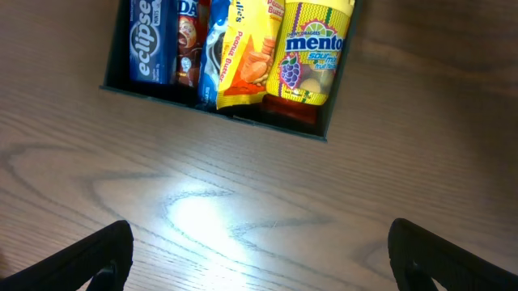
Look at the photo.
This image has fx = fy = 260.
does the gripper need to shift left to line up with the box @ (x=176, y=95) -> yes
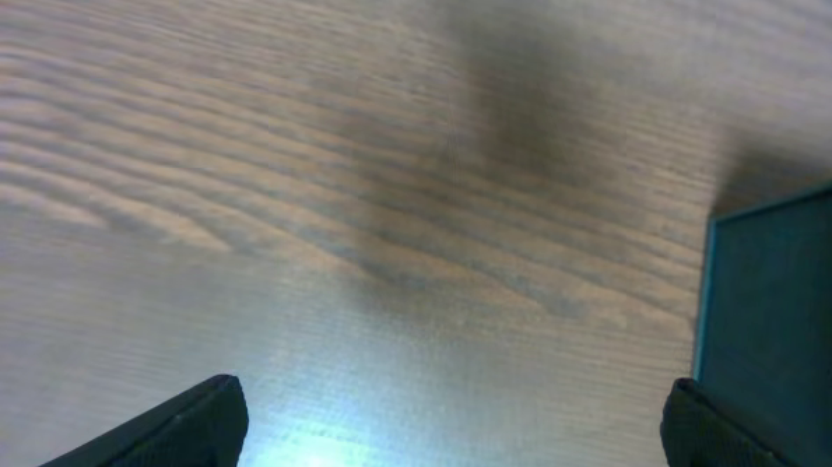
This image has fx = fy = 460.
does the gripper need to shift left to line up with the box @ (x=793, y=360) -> no
